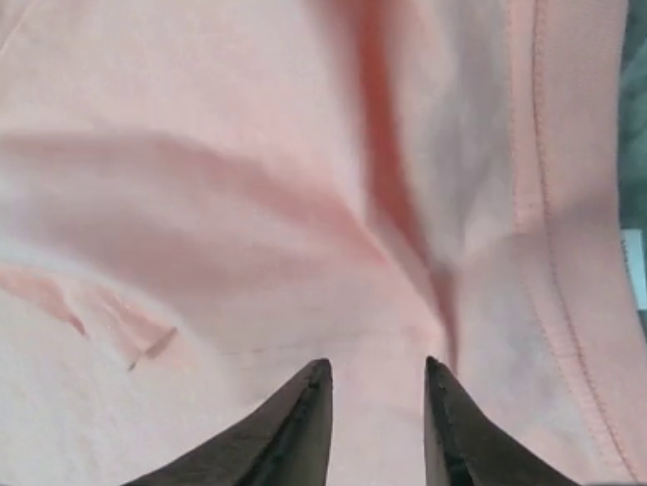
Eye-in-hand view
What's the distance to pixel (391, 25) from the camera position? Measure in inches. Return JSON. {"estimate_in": 6.8}
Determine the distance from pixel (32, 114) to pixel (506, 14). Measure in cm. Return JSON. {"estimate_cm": 16.4}
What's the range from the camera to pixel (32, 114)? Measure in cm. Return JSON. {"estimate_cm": 23.9}
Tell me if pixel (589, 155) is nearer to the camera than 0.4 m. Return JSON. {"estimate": true}
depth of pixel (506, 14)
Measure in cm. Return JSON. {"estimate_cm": 16.0}
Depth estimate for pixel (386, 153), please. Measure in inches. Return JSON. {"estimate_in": 7.2}
